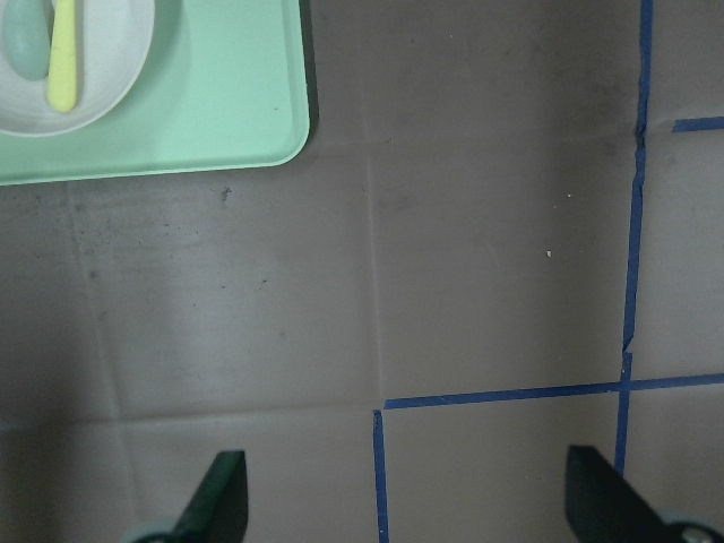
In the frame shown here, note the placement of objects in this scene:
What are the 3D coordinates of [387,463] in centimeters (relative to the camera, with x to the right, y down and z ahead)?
(2.3, 18.5, 51.2)

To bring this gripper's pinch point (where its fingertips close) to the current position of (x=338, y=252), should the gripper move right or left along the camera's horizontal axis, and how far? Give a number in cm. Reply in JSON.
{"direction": "left", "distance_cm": 3.4}

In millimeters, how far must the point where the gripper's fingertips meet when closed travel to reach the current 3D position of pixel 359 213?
308

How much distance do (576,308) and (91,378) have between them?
0.447m

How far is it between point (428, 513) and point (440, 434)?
90 mm

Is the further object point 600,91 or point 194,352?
point 194,352

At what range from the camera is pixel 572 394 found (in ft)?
1.639

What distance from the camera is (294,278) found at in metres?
0.461

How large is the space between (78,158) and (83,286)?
0.360 feet

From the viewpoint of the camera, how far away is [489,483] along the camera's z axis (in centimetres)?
52.2

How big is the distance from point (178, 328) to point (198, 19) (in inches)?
10.11

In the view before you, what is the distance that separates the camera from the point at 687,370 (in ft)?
1.629

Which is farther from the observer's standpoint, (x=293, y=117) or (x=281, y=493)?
(x=281, y=493)

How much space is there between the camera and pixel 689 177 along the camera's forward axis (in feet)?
1.470

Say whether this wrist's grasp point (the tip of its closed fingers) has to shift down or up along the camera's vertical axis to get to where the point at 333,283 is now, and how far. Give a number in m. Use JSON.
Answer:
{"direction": "up", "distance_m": 0.049}

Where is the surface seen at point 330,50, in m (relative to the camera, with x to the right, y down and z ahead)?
(-0.026, -0.176, 0.413)

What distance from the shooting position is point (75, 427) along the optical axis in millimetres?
492

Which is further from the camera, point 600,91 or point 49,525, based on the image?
point 49,525

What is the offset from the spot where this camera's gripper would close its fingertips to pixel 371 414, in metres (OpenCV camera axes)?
(-0.005, 0.076, 0.338)

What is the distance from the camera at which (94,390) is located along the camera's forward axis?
19.01 inches

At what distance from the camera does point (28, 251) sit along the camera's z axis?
448 mm

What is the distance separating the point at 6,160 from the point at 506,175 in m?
0.413

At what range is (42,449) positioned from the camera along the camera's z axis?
49.7 centimetres

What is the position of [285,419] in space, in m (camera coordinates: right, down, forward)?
(-0.074, 0.138, 0.497)

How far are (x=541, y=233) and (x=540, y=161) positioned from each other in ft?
0.204
